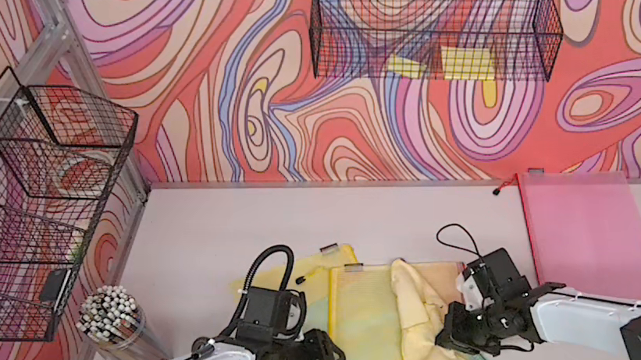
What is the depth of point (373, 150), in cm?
120.8
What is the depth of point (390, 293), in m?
1.040
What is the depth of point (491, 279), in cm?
82.3
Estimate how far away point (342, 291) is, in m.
1.049
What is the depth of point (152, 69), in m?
1.056
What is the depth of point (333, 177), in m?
1.260
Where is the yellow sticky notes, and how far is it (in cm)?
(478, 65), 84.6 cm
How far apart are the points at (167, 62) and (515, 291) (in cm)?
74.4
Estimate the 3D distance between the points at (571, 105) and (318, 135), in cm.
51.3
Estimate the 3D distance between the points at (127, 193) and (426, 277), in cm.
67.6
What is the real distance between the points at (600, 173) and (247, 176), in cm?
77.7
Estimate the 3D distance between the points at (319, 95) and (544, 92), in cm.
43.6
